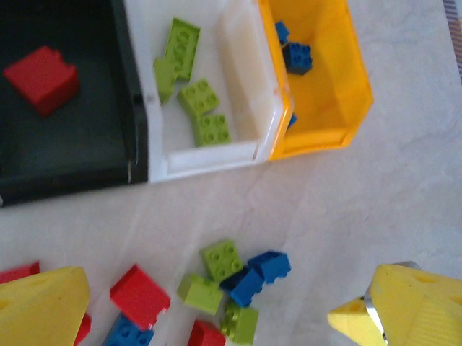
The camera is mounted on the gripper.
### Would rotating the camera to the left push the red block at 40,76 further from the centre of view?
no

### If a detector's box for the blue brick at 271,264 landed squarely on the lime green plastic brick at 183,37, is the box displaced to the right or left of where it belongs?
left

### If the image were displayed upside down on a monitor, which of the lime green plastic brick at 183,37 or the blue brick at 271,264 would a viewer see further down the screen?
the lime green plastic brick

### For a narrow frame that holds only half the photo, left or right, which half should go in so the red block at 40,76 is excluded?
right

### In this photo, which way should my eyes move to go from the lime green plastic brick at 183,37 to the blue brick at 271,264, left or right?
right

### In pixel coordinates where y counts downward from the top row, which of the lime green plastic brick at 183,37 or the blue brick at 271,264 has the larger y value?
the blue brick

